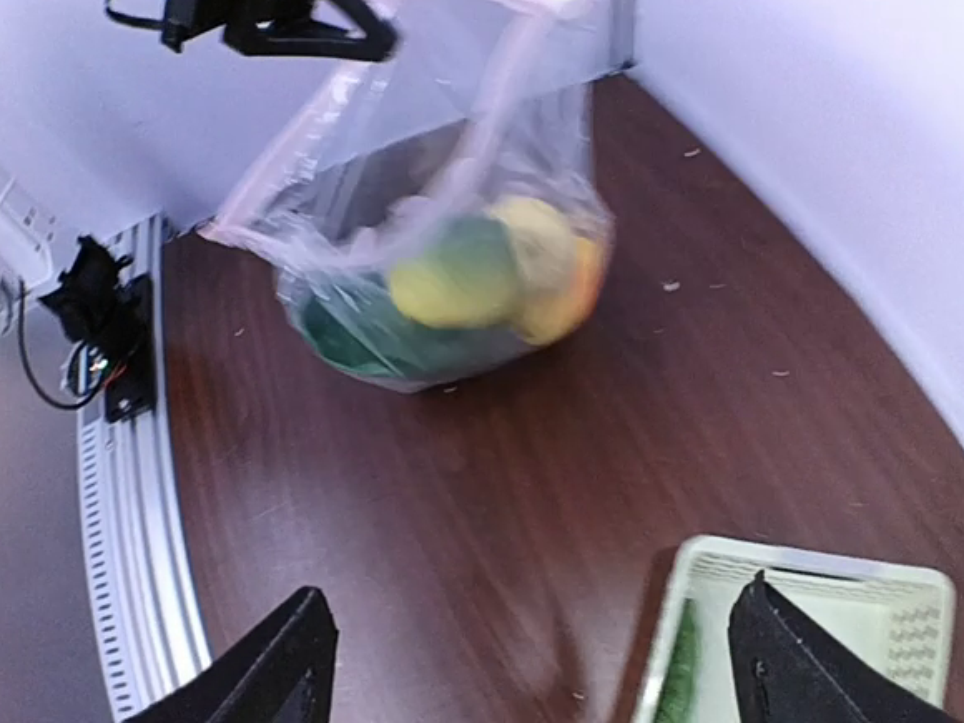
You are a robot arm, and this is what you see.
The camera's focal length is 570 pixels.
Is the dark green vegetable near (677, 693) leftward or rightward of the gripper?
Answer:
For the dark green vegetable near (677, 693), it's right.
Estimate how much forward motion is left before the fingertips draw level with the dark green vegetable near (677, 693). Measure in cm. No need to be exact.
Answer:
Close to 13 cm.
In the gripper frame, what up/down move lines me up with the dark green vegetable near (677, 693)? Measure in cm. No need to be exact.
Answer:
You'd move 28 cm down.
